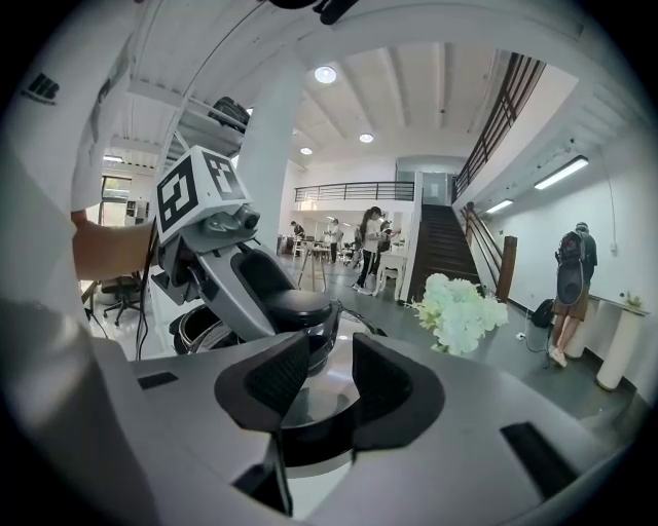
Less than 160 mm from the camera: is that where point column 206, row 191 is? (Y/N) Y.
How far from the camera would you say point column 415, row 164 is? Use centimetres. The depth is 571.8 cm.
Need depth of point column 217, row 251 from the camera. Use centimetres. About 12.2 cm from the camera.
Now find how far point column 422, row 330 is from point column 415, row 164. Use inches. I'd say 272.2 in.
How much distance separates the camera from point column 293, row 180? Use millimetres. 7355 mm.
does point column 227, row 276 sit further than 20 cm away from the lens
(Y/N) N.
